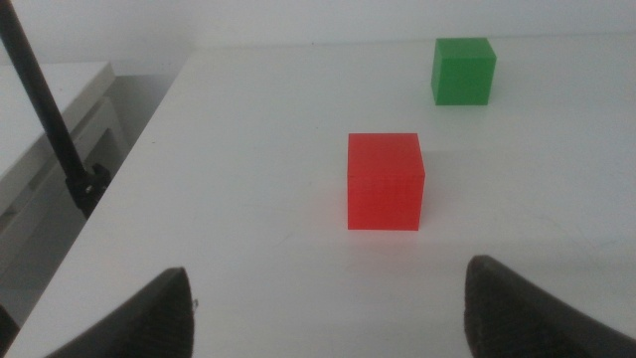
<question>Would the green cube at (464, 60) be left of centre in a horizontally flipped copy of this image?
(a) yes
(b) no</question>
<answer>(a)</answer>
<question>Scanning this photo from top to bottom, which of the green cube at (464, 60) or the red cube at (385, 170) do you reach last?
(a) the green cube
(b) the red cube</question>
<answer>(b)</answer>
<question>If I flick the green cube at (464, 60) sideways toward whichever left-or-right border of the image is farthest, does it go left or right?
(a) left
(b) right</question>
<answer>(a)</answer>
